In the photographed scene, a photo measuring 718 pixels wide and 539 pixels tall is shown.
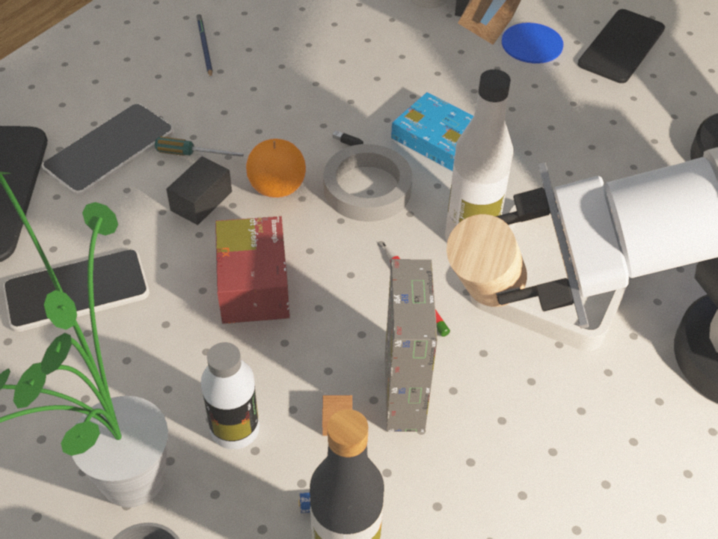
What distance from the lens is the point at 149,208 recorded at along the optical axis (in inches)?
45.96

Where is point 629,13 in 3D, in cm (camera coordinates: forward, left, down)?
(141.0, -38.4, -36.4)

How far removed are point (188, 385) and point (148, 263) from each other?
0.566 feet

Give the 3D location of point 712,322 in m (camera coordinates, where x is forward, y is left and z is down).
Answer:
(1.022, -0.364, 0.054)

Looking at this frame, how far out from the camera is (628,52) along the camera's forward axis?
4.440 feet

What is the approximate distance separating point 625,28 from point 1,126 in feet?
2.78

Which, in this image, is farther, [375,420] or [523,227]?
[523,227]

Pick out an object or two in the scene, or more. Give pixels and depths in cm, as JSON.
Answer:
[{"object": "coaster", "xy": [532, 43], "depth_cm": 137.0}, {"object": "phone", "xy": [106, 149], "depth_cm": 121.7}]

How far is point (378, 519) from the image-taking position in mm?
805

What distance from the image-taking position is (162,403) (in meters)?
1.00

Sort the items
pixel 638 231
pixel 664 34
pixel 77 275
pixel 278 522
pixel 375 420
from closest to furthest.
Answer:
1. pixel 638 231
2. pixel 278 522
3. pixel 375 420
4. pixel 77 275
5. pixel 664 34

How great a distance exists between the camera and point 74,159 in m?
1.21

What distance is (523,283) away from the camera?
750 millimetres

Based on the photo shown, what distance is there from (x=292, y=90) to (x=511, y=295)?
674 mm

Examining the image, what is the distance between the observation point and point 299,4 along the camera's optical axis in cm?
142.3

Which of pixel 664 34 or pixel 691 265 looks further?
pixel 664 34

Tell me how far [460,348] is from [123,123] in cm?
52.3

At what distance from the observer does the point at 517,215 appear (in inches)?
28.59
